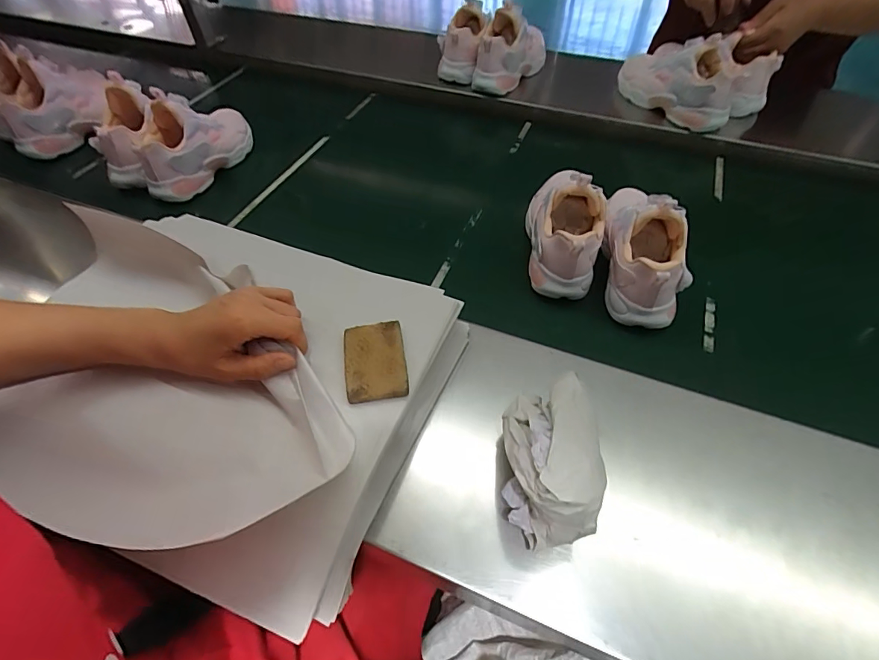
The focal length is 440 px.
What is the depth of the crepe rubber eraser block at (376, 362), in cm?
37.5
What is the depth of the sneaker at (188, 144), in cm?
68.6
